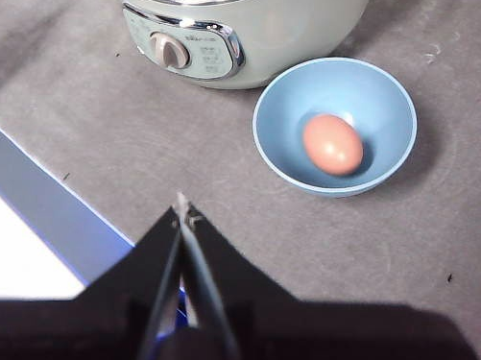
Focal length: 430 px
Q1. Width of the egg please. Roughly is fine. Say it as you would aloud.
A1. Six centimetres

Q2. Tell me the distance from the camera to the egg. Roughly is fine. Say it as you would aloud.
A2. Thirty-five centimetres

